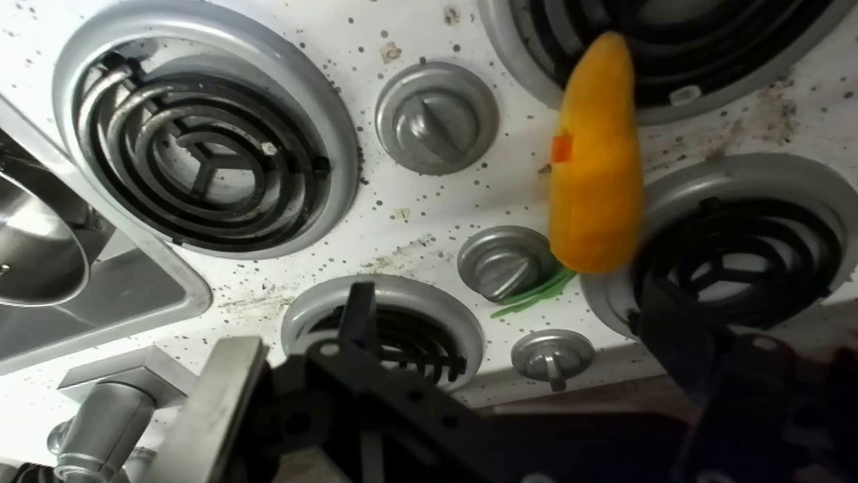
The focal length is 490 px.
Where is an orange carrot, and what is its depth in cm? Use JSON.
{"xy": [598, 161], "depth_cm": 18.2}
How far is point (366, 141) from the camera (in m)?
0.23
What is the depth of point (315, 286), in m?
0.30
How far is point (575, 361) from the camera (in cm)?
32.3
